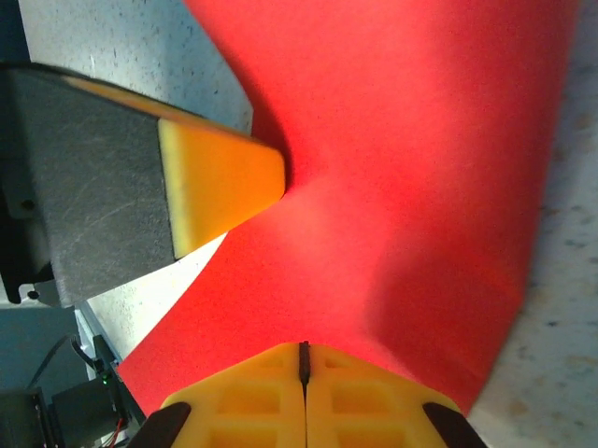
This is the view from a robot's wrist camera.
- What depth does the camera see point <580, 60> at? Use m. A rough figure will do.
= 0.06
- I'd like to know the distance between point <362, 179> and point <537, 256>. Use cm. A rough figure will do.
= 4
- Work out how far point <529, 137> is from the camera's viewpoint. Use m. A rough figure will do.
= 0.06
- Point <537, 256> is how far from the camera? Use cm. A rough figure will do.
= 7
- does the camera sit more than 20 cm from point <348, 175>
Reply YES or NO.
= NO.
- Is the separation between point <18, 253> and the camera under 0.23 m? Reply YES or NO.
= YES.
